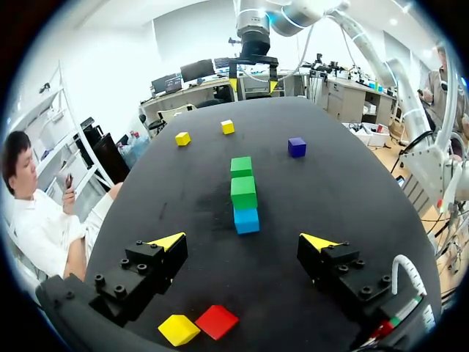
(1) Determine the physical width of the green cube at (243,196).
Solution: approximately 0.03 m
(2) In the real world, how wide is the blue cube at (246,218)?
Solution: approximately 0.03 m
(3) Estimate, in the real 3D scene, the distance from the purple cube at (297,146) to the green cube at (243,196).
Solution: approximately 0.18 m
